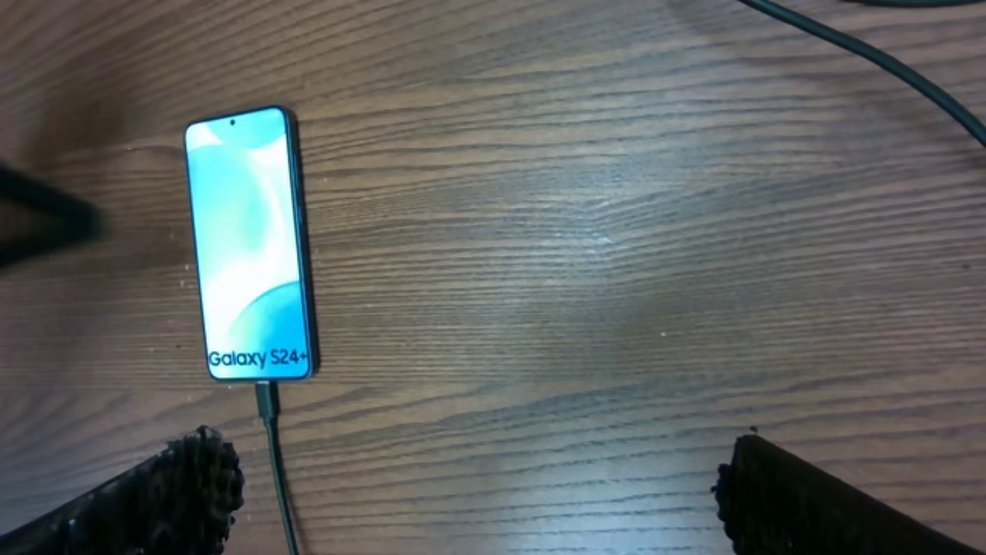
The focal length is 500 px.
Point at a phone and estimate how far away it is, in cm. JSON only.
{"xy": [241, 145], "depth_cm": 29.1}
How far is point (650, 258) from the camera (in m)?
0.246
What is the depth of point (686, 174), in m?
0.240
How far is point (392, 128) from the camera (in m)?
0.275
